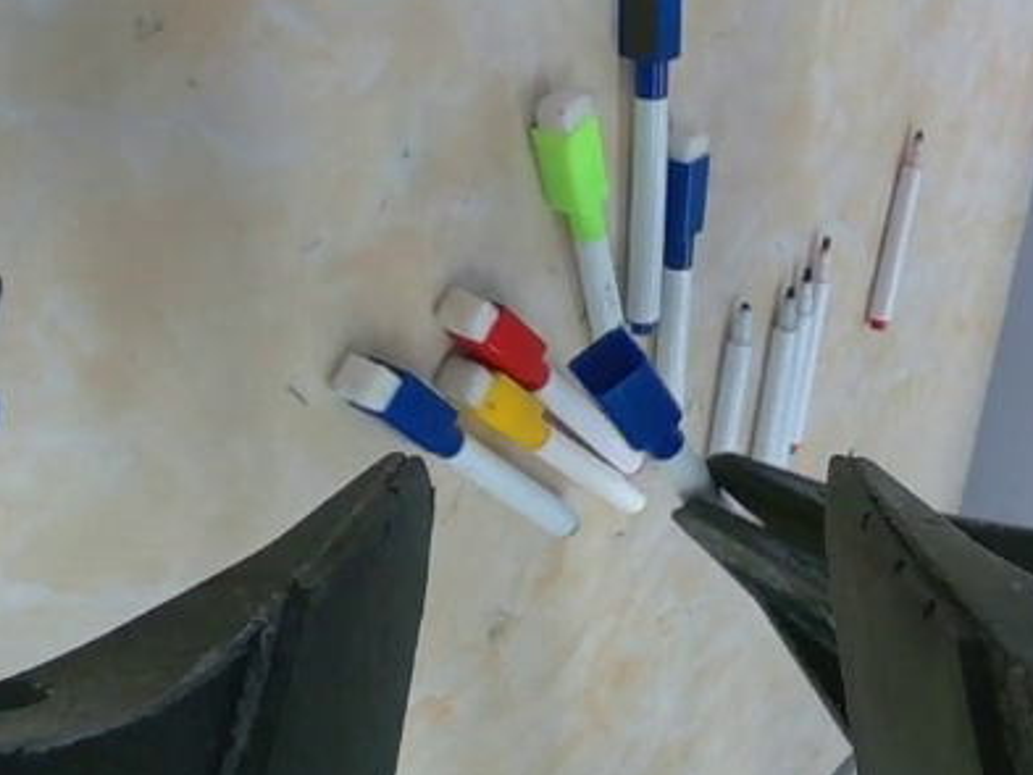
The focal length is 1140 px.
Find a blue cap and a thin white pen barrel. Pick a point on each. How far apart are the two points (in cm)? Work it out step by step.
Blue cap: pixel (616, 376), depth ≈ 20.9 cm
Thin white pen barrel: pixel (647, 148), depth ≈ 30.4 cm
Difference across the image ≈ 5.7 cm
Depth difference = 30.4 − 20.9 = 9.5 cm
Total distance = √(difference across the image² + depth difference²) = √(5.7² + 9.5²) = 11.1 cm
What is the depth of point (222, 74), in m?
0.202
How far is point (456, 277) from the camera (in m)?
0.268
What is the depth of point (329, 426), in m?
0.249
